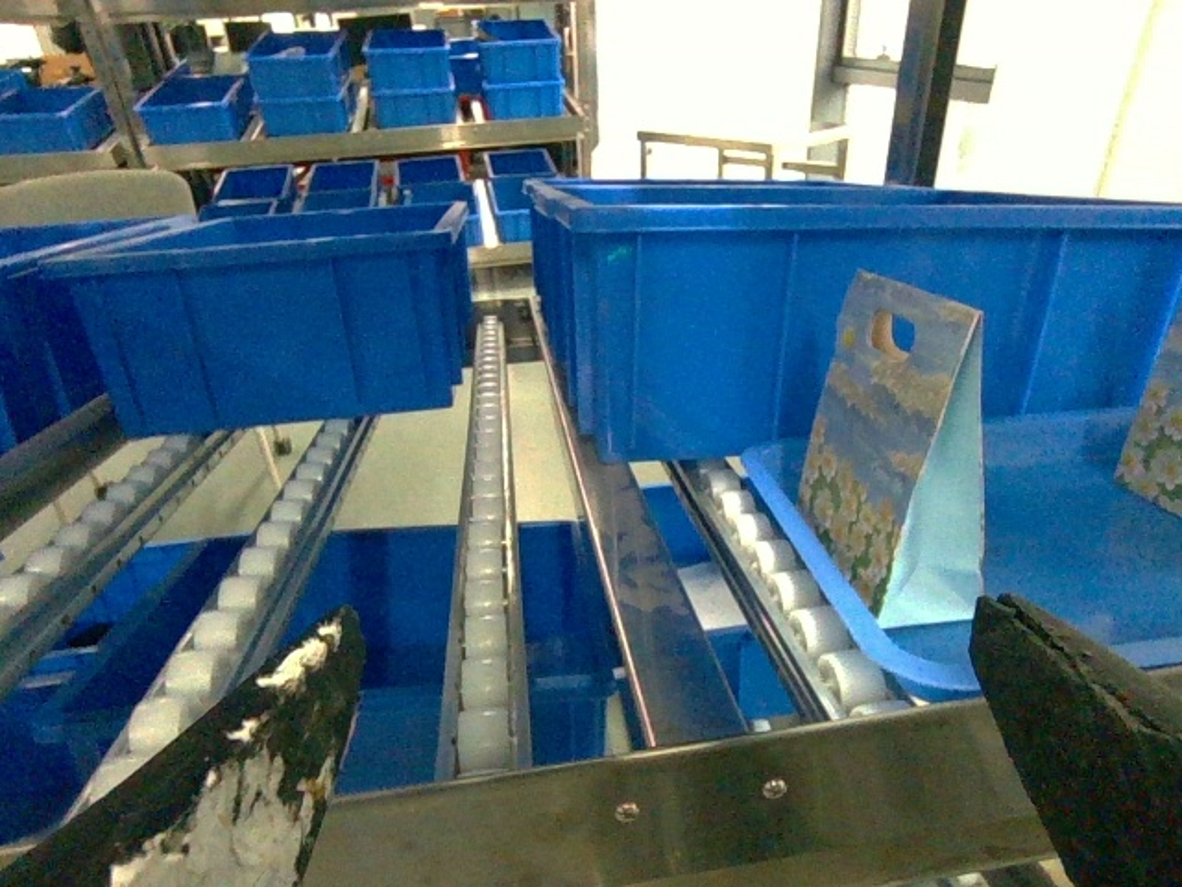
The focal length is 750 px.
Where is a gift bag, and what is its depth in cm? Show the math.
Position in the image: (892, 485)
Endpoints: (891, 281), (891, 625)
Size in pixels = 625 - 281 = 344 px
Actual size ≈ 16.9 cm
Depth = focal length · actual size / size in pixels = 750 · 16.9 / 344 = 36.8 cm
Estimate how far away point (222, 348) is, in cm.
66.0
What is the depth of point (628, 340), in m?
0.479
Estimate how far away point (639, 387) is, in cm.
49.4
